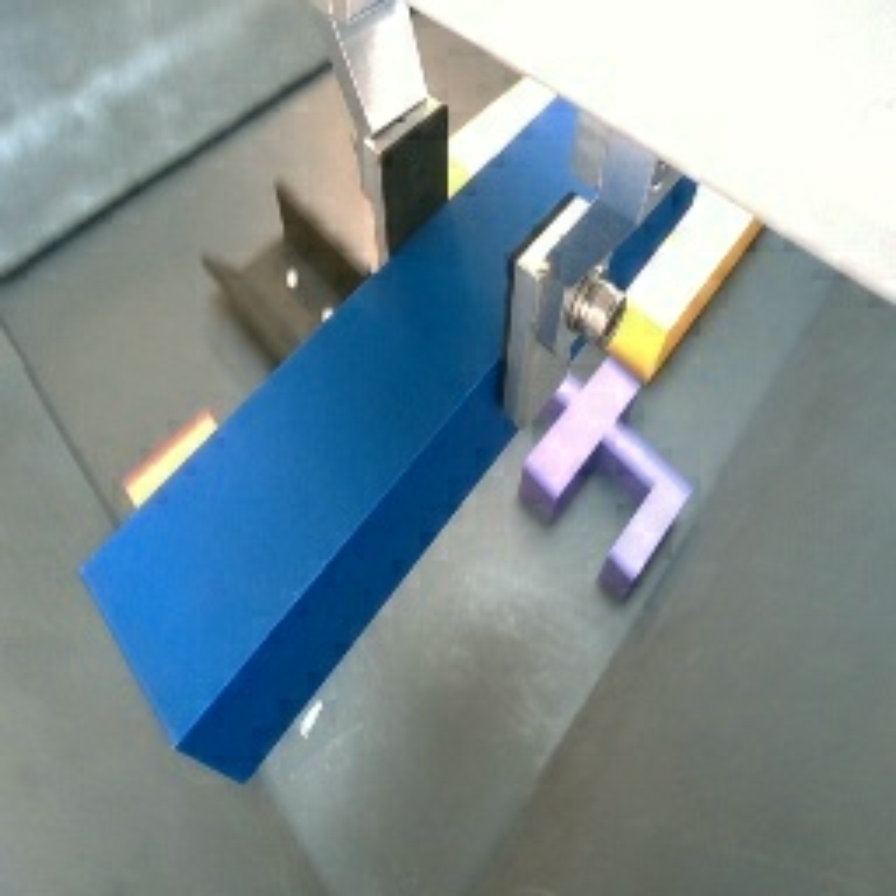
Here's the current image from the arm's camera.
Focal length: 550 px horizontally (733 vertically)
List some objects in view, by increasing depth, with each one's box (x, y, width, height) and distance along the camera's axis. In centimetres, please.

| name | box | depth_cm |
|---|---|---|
| yellow block | [122, 410, 95, 98] | 37.4 |
| purple plastic piece | [522, 360, 171, 238] | 39.2 |
| yellow block | [609, 186, 154, 196] | 42.5 |
| yellow block | [448, 161, 21, 39] | 48.7 |

